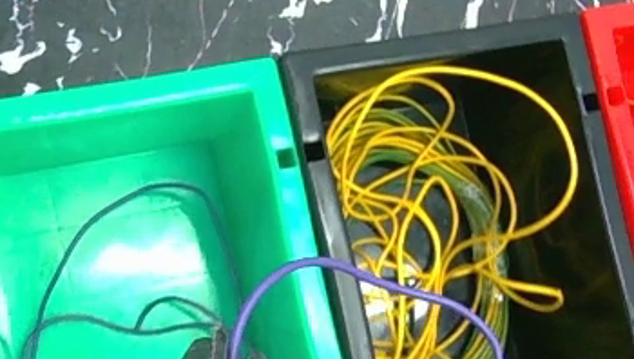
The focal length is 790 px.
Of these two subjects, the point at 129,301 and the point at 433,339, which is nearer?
the point at 129,301

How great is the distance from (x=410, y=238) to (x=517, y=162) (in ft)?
0.181

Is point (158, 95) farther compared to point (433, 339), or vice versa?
point (433, 339)

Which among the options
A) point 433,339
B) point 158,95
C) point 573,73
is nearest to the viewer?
point 158,95

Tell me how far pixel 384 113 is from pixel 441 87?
0.087 feet

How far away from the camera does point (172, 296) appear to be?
0.317 m

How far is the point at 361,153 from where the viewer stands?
1.063ft

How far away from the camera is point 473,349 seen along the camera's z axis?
1.151ft

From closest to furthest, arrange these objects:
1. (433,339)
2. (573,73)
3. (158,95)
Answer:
1. (158,95)
2. (573,73)
3. (433,339)

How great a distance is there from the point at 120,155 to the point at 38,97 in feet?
0.266

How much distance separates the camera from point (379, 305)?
0.338 meters

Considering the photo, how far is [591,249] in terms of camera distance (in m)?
0.313

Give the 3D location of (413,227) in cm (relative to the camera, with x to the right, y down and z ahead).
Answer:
(4.2, 2.2, 35.2)

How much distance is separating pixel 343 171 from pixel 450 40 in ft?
0.202

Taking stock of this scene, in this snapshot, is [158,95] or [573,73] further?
[573,73]

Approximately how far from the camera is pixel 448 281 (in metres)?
0.353

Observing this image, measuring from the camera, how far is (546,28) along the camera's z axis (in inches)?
12.02

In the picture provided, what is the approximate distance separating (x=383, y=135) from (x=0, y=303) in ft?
0.559

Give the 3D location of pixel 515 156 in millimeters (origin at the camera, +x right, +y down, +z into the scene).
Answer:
(84, -9, 348)

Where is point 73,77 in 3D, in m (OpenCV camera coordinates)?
(-0.103, -0.043, 0.327)

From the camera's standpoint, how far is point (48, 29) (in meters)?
0.327

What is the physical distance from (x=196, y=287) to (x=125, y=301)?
1.18 inches

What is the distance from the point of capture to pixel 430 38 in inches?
11.40
